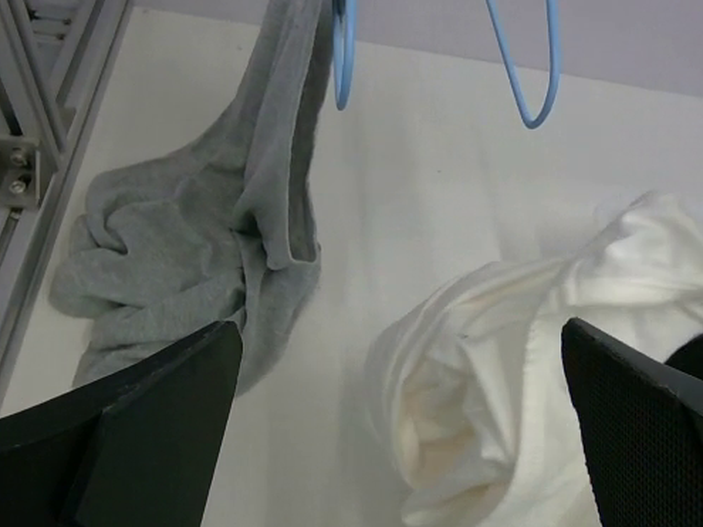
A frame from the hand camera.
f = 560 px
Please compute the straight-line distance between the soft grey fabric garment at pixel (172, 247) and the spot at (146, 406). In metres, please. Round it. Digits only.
0.39
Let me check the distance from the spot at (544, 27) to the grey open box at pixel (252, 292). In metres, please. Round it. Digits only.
no grey open box visible
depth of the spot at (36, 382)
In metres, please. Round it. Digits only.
0.43
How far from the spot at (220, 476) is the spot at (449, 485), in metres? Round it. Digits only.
0.21
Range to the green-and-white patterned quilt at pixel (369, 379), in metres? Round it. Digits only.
not visible
